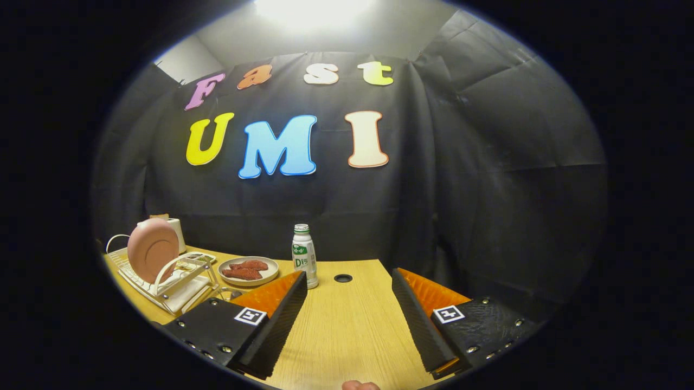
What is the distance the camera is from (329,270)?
22.37 inches

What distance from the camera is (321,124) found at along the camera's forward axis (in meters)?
0.689

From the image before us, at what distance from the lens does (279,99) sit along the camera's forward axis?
2.219ft

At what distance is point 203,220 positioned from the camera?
0.627 m

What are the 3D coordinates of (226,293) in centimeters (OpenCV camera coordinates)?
(-32.6, 27.3, 31.2)

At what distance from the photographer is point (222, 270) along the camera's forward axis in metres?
0.407

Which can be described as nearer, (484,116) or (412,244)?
(484,116)

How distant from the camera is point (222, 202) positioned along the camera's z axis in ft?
2.120

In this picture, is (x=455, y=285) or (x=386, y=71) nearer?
(x=455, y=285)

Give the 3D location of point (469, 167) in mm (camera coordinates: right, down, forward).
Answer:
(423, -144, 535)

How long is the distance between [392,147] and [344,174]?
0.243 meters

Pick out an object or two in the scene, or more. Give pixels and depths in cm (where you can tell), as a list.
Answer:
- green label (305, 260): 40.2 cm
- white box (177, 228)
- pink plate (153, 249)
- wooden table (347, 331): 23.8 cm
- white dish rack (168, 284)

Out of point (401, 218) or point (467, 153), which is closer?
point (467, 153)

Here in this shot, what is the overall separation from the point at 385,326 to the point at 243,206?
71.5 cm

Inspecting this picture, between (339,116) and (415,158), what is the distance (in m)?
0.392

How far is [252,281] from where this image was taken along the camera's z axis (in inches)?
14.72

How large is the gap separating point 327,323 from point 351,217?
1.556 feet

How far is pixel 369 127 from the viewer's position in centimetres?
69.5
